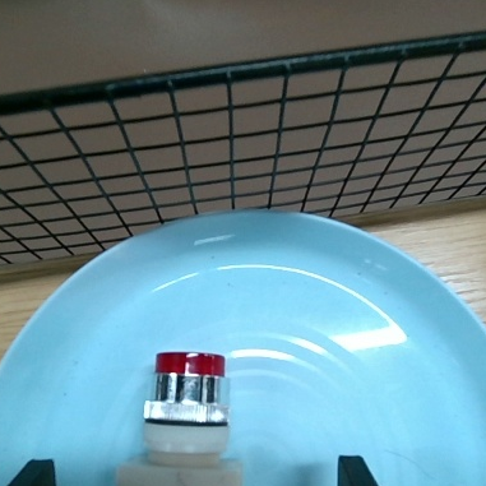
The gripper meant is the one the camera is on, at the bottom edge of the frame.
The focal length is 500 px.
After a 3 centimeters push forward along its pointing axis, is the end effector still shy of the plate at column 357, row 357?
Nope
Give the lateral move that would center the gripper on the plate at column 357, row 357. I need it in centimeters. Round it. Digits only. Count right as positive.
+6
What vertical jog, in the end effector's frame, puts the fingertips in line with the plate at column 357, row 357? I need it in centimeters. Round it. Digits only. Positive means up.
+3
